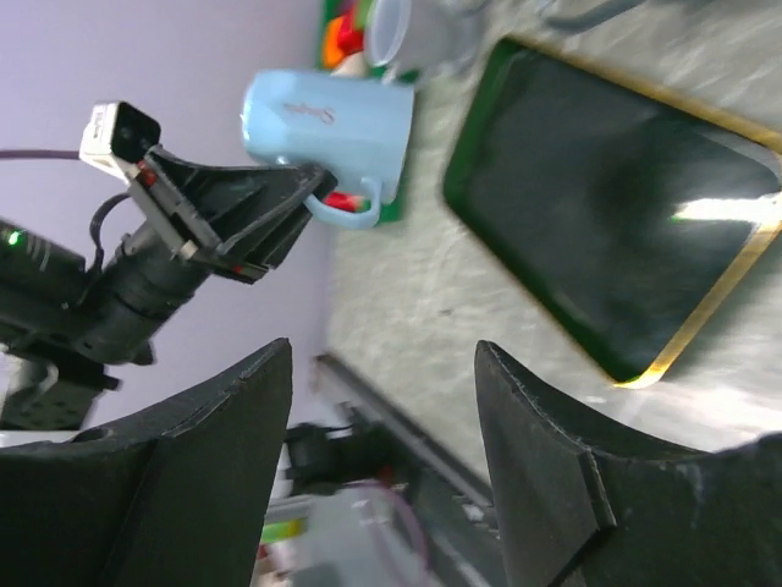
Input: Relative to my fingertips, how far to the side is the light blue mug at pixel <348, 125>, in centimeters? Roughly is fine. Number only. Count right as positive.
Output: -3
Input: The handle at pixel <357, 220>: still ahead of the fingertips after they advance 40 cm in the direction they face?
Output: nope
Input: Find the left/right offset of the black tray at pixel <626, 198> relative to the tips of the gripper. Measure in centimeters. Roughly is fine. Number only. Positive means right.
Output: +17
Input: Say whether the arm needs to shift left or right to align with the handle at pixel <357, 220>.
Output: left
